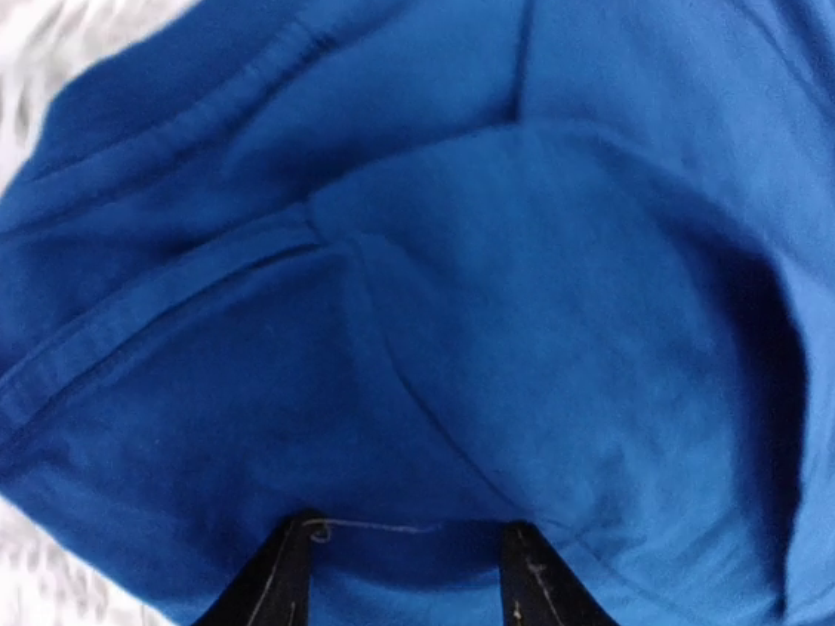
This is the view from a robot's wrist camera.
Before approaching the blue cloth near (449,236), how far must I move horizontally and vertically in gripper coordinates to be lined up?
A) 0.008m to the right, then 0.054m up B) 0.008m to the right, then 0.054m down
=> A
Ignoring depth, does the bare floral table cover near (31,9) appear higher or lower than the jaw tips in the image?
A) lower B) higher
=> B
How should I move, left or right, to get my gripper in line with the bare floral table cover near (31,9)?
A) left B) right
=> A
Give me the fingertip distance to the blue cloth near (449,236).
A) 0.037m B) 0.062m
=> B
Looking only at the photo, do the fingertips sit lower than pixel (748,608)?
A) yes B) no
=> B
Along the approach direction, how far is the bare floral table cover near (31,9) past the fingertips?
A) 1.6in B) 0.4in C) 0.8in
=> A
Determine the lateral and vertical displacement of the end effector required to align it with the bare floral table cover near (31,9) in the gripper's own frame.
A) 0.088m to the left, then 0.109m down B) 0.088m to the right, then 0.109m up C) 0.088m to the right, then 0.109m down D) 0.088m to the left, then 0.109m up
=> D
